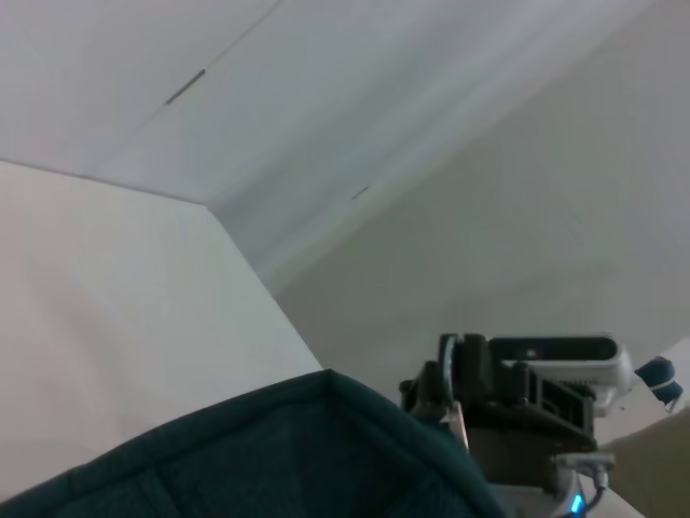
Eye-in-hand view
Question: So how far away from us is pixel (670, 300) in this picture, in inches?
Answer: Depth: 59.3 inches.

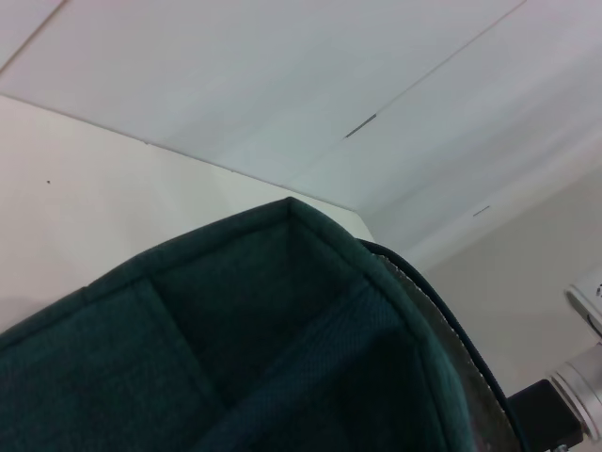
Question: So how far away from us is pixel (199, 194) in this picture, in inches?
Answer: Depth: 20.5 inches.

